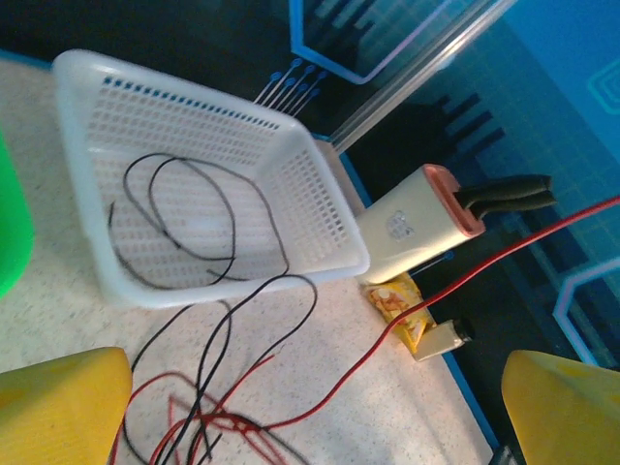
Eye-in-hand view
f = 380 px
Assess if the point at 478,26 is at a larger distance from the camera than the point at 354,426.
(a) No
(b) Yes
b
whats closer to the camera the point at 93,64 or the point at 110,412
(a) the point at 110,412
(b) the point at 93,64
a
Find the depth of the point at 126,252.
(a) 0.389 m
(b) 0.129 m
(c) 0.224 m
a
What's the depth to the point at 375,425?
(a) 0.772 m
(b) 0.508 m
(c) 0.334 m
(d) 1.175 m
b
